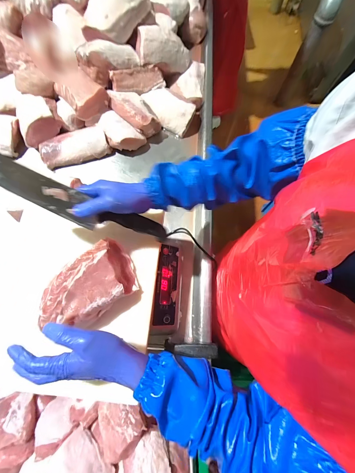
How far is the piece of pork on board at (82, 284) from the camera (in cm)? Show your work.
Edge pixels: (39, 327), (129, 256)
True size: about 20.0 cm
Apparent size = sqrt((129 - 39)^2 + (327 - 256)^2) = 115 px
Focal length: about 210 px
Depth = focal length * true size / apparent size = 210 * 20.0 / 115 = 36.5 cm
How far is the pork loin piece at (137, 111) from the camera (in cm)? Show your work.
Edge pixels: (108, 90), (157, 133)
True size: about 20.8 cm
Apparent size = sqrt((157 - 108)^2 + (133 - 90)^2) = 65 px
Depth = focal length * true size / apparent size = 210 * 20.8 / 65 = 67.2 cm
